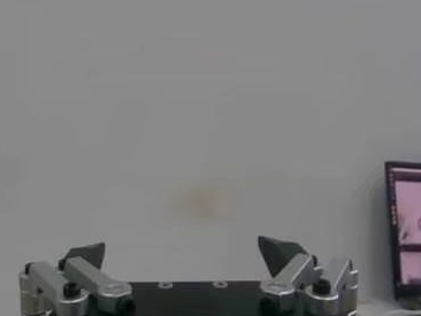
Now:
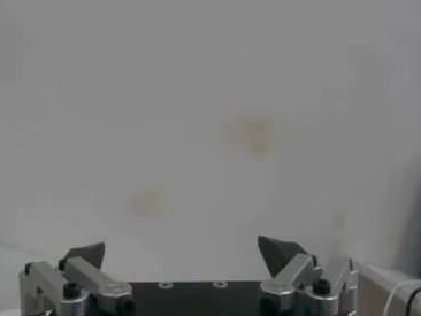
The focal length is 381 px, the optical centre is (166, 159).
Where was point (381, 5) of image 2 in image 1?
[283, 54]
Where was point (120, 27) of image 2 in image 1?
[44, 131]
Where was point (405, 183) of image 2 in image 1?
[355, 210]
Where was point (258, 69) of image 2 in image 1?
[186, 139]
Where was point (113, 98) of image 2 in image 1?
[52, 202]
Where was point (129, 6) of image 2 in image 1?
[49, 110]
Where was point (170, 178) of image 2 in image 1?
[128, 267]
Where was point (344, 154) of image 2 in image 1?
[290, 198]
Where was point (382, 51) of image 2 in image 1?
[297, 94]
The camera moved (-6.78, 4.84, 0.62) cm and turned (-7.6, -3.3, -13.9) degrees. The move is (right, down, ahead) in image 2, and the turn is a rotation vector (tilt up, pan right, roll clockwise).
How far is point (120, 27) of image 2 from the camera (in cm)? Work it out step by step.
Same point in image 1: (44, 131)
Lens distortion: small
Corrected for the turn = (44, 131) rotated by (7.6, 3.3, 13.9) degrees = (81, 54)
Disparity in x = 81 − 120 = -39 px
Pixels from centre = 81 − 166 = -85 px
Depth = (focal length × move right − pixels from centre × move ahead) ÷ disparity = (381 × (-6.78) − (-85) × 0.62) ÷ (-39) = (-2583.18 − (-52.7)) ÷ (-39) = -2530.48 ÷ (-39) = 64.9 cm
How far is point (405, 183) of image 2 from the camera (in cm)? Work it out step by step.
Same point in image 1: (355, 210)
Lens distortion: small
Corrected for the turn = (355, 210) rotated by (7.6, 3.3, 13.9) degrees = (367, 207)
Disparity in x = 367 − 405 = -38 px
Pixels from centre = 367 − 166 = 201 px
Depth = (focal length × move right − pixels from centre × move ahead) ÷ disparity = (381 × (-6.78) − 201 × 0.62) ÷ (-38) = (-2583.18 − 124.62) ÷ (-38) = -2707.8 ÷ (-38) = 71.3 cm
